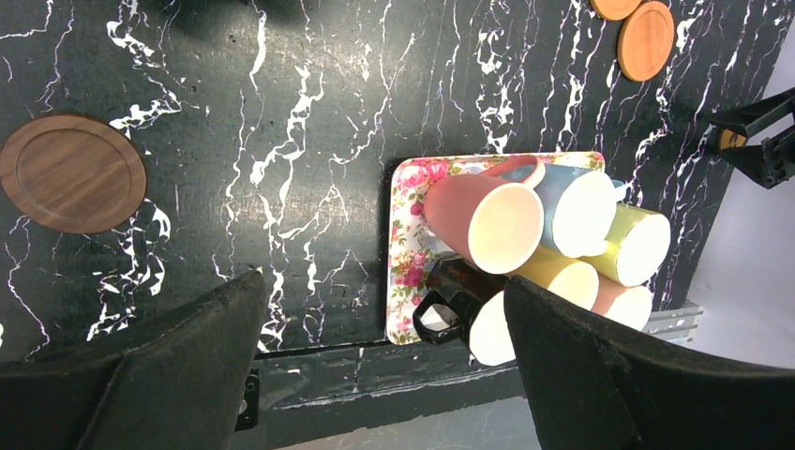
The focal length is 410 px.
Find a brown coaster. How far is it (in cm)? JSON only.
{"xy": [73, 172], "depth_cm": 29.7}
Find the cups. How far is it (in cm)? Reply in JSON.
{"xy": [482, 218], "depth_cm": 34.2}
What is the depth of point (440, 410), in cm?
55.1
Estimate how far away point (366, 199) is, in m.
0.408
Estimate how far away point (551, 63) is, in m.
0.448
